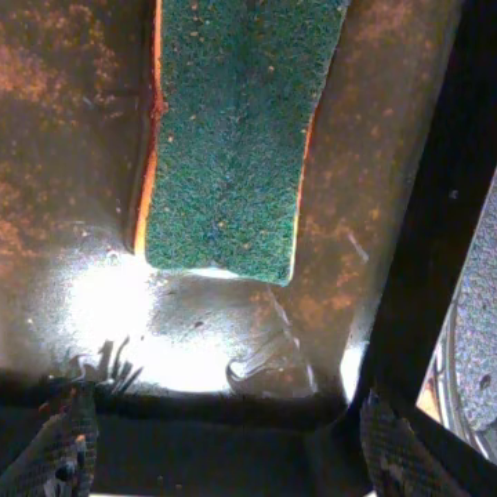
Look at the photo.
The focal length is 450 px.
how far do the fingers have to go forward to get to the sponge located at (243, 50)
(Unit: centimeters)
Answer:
It's 6.1 centimeters.
